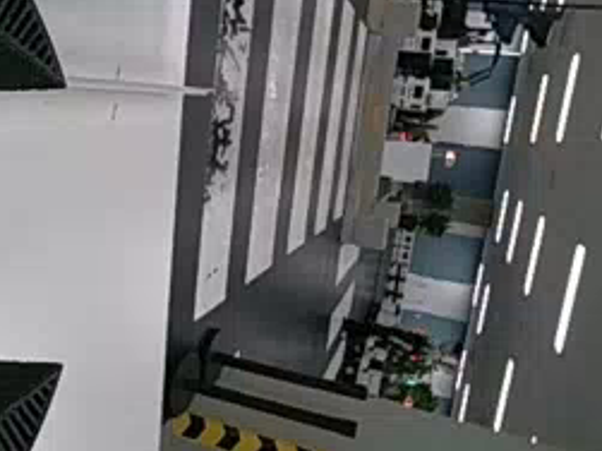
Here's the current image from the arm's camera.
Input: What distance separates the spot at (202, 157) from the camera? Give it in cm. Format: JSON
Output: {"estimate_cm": 243.5}
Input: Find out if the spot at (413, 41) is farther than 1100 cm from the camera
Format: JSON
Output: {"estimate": false}
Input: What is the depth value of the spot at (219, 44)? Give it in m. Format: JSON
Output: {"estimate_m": 2.408}
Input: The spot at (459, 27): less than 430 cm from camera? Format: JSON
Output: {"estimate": false}
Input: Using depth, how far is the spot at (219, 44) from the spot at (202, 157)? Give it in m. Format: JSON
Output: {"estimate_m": 0.533}
